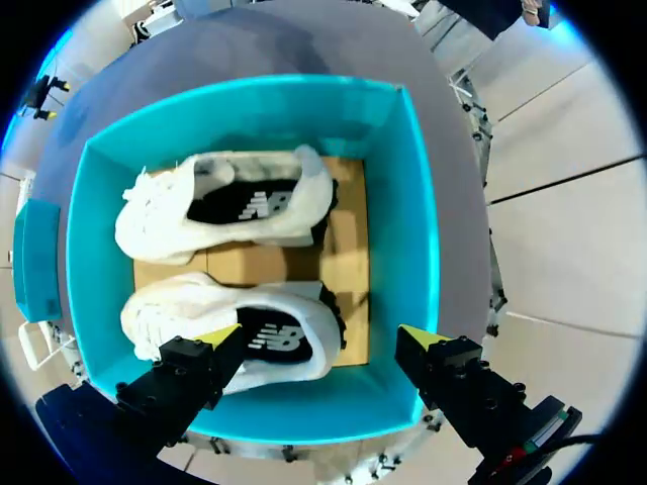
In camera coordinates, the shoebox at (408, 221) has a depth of 164 mm.
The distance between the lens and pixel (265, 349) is 199 mm.
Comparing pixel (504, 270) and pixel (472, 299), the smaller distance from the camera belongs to pixel (472, 299).
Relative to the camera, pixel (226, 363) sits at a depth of 82 mm.
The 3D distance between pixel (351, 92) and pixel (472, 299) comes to 346 mm.
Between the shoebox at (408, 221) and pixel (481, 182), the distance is 282 mm.
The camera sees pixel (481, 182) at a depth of 302 mm.
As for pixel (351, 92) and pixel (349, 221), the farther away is pixel (349, 221).
